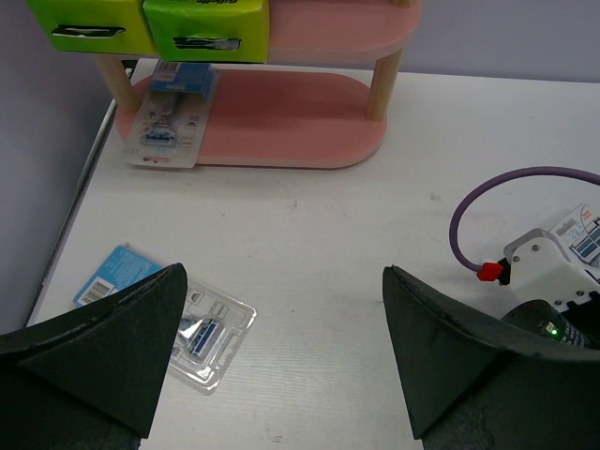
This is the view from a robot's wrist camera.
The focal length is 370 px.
In this picture, how far from the camera is the bottom board seen at x=281, y=117?
It's roughly 53.2 cm from the lens.

From this vantage point, how far off is point x=272, y=286?
44.1 cm, roughly.

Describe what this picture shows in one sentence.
Two dark gripper fingers reach over a white table with clear blister packages, a small pink shelf on wooden posts holding green packages, and a white device with a purple cable.

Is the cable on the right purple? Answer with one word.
Yes

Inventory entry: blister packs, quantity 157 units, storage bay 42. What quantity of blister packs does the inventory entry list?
157 units

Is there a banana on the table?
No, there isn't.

Depth check: is point x=115, y=322 in front of point x=187, y=194 from the camera's point of view? True or false?
True

which of point x=412, y=182 and point x=111, y=337 does the camera see from farther away
The farther one is point x=412, y=182.

